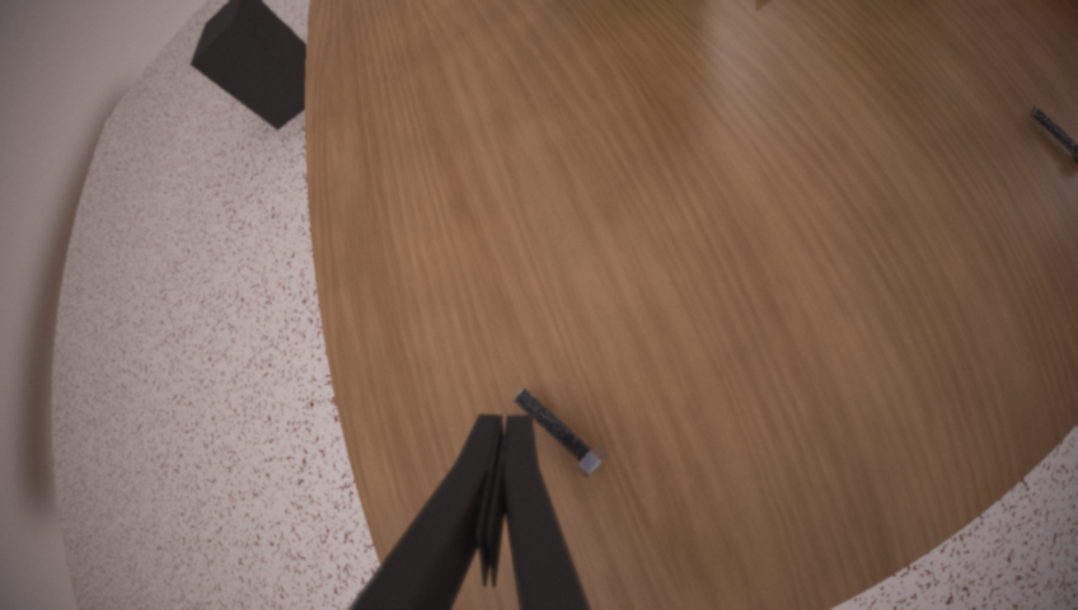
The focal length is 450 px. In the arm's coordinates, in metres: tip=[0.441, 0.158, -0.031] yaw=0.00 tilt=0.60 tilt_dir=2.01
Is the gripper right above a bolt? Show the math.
Bolt: pixel (562, 433)
Spot straight below the gripper: (547, 436)
Error right in the image ≈ 0.007 m
Error up in the image ≈ 0.001 m
Image right, in the arm's axes = (cos(yaw), sin(yaw)) = (cos(0.00), sin(0.00)) = (1.000, 0.000)
Image up, in the arm's axes = (-sin(yaw), cos(yaw)) = (0.000, 1.000)
Move = error right · image right + error up · image up = 0.007 · (1.000, 0.000) + 0.001 · (0.000, 1.000) = (0.007, 0.001) m
Goal = tip + move = (0.441, 0.158) + (0.007, 0.001) = (0.448, 0.159) m
Length of the move = √(0.007² + 0.001²) = 0.007 m
Lined up (within 0.02 m)? 0.007 < 0.02, so yes
